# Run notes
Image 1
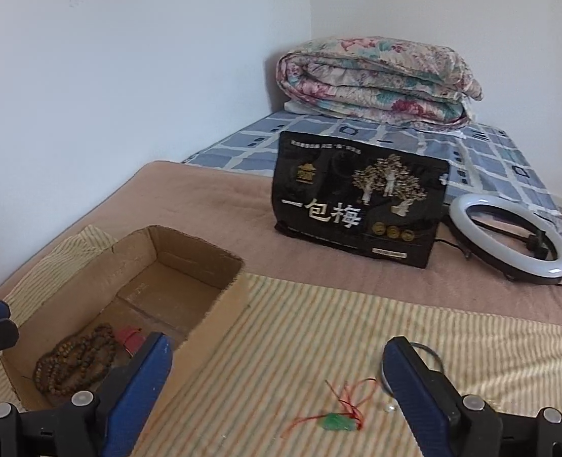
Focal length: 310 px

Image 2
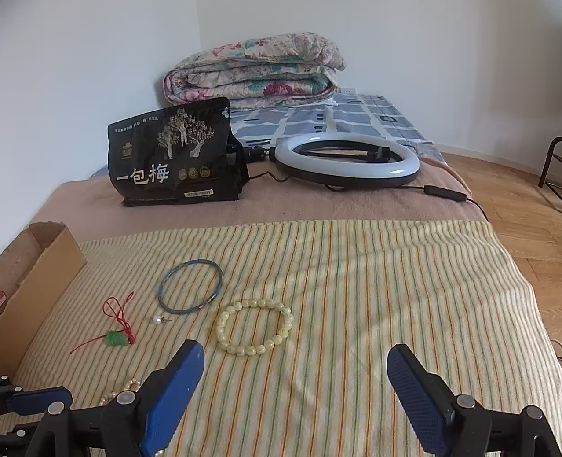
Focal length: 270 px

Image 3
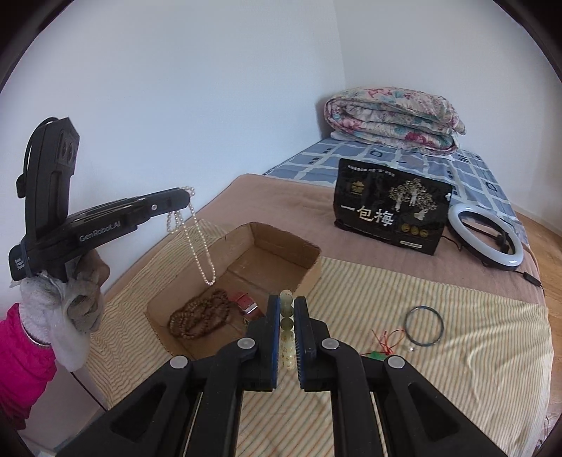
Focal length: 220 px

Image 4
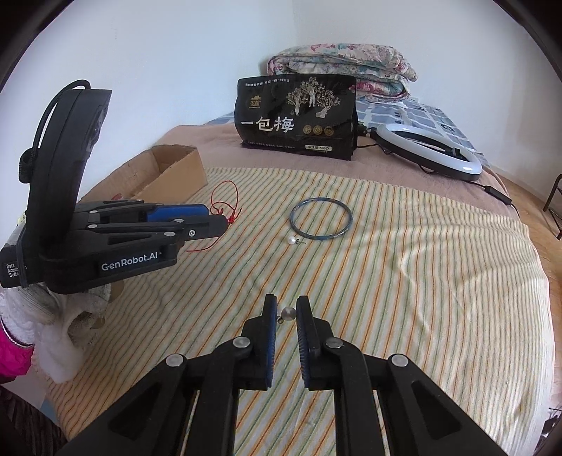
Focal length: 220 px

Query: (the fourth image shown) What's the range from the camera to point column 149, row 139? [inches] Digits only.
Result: 21.9
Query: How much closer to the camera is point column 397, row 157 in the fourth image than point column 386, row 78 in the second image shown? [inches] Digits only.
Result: 36.6
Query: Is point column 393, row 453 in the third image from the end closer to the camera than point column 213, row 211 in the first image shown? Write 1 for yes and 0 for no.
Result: 1
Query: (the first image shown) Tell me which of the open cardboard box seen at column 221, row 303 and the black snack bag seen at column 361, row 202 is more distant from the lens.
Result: black snack bag
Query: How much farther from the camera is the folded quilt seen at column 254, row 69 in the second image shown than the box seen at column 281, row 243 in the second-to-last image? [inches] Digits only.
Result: 22.2
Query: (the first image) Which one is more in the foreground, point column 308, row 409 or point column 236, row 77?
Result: point column 308, row 409
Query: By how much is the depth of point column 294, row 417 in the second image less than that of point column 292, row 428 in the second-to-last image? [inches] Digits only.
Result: 1.8
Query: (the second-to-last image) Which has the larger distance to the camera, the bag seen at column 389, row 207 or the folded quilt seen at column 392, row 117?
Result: folded quilt
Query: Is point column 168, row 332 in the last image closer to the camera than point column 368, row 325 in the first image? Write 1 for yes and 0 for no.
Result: 1
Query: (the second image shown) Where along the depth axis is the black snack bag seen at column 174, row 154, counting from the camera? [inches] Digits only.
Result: 14.8
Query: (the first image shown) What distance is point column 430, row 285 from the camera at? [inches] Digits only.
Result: 14.6
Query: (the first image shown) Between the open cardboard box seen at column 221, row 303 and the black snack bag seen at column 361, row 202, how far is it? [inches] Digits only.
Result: 9.0
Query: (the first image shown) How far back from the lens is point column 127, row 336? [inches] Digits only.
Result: 11.9
